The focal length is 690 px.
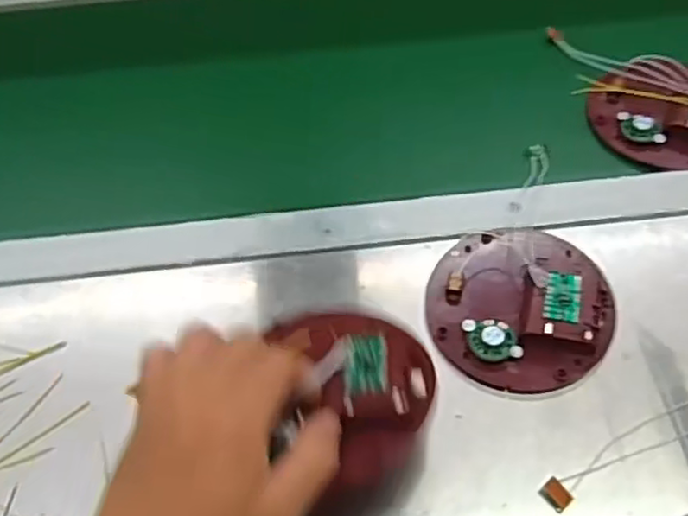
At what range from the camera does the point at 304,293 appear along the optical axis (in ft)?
3.141

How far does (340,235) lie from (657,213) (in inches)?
9.38

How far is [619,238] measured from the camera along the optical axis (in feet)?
1.597

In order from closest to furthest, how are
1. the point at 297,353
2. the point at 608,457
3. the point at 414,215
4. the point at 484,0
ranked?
the point at 297,353
the point at 608,457
the point at 414,215
the point at 484,0

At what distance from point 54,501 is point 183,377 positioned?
155 mm

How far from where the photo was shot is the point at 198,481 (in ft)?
0.941

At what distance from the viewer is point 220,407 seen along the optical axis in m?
0.295

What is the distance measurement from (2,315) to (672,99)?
1.751 ft

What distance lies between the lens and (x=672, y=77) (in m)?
0.544

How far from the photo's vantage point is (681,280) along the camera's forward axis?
0.463 metres

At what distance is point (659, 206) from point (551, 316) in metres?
0.156

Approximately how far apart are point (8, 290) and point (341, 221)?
24.6 centimetres

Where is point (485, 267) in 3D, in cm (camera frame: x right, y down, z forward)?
(9.8, 0.7, 47.1)

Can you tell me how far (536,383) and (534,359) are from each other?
0.014 metres

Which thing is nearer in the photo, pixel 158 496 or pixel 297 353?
pixel 158 496

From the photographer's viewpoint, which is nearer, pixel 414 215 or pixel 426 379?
pixel 426 379

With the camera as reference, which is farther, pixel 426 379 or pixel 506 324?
pixel 506 324

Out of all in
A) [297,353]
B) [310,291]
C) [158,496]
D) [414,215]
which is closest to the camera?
[158,496]

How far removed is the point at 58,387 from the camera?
0.455 m

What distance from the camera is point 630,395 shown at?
0.418 metres

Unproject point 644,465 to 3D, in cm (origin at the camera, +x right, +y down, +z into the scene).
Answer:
(17.6, 12.2, 39.4)

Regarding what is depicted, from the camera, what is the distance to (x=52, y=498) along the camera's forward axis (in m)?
0.413

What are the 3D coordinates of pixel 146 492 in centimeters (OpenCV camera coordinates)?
(-8.3, 9.9, 29.4)
